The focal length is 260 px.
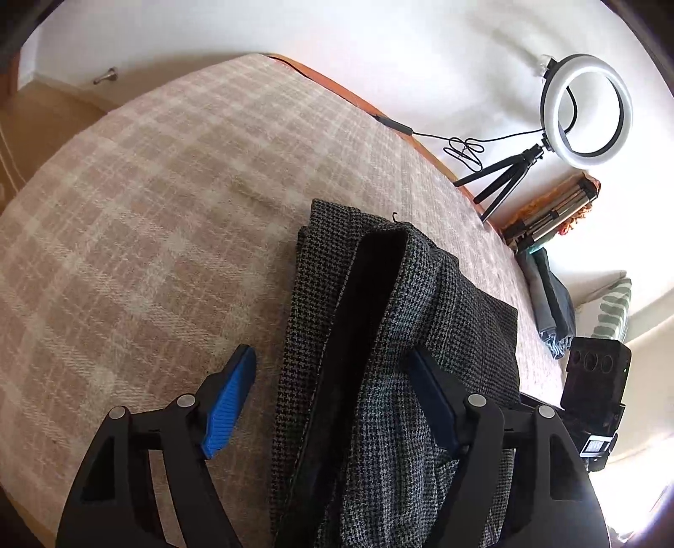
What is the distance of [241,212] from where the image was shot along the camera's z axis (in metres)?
0.146

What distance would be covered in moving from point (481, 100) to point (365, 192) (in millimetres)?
373

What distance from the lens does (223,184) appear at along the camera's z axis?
148mm

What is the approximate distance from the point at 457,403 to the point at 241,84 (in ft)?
1.069

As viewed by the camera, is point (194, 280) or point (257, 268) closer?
point (194, 280)

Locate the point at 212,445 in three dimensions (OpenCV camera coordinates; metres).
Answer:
(-0.036, 0.049, 0.060)

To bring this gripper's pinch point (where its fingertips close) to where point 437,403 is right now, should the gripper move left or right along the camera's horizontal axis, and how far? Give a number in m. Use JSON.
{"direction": "right", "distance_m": 0.037}

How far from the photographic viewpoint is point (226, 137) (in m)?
0.167

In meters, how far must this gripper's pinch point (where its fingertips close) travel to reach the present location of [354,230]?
0.063

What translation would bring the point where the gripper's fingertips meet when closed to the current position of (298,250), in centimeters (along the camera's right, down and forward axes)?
(-2.0, -5.2, 2.3)

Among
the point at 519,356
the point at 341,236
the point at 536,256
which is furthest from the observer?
the point at 536,256

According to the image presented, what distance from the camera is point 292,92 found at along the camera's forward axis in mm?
258

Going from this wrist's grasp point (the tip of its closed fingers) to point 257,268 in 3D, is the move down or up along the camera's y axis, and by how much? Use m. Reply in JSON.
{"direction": "up", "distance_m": 0.041}

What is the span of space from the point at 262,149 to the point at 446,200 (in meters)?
0.282

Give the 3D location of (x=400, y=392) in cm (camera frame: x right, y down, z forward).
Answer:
(3.2, 5.2, 10.9)

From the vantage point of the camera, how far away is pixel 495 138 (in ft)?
1.275

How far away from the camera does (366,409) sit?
0.100m

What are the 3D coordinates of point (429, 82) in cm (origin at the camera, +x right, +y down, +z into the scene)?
(17.4, -35.6, 34.4)

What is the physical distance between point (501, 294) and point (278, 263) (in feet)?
1.133

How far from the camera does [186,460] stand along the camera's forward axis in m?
0.046

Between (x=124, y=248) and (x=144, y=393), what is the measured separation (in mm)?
71

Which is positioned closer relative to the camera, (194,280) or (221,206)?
(194,280)

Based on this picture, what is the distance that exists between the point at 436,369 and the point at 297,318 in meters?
0.063

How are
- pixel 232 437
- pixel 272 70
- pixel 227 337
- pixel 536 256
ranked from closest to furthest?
pixel 232 437
pixel 227 337
pixel 272 70
pixel 536 256

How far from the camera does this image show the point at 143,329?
9.2 centimetres

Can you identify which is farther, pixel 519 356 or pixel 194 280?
pixel 519 356

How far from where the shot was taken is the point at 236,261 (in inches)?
5.20
